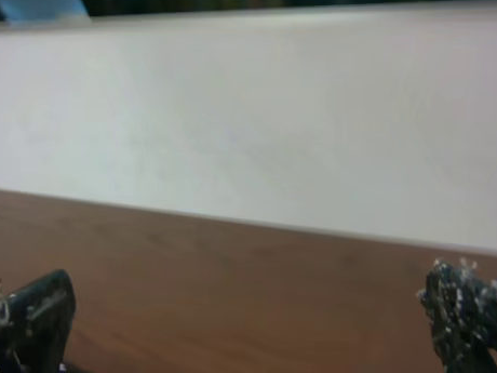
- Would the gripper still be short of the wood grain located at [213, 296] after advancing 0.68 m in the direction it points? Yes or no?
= no
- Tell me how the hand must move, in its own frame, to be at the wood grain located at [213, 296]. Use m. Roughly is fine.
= left 0.04, then down 0.26, then forward 0.28
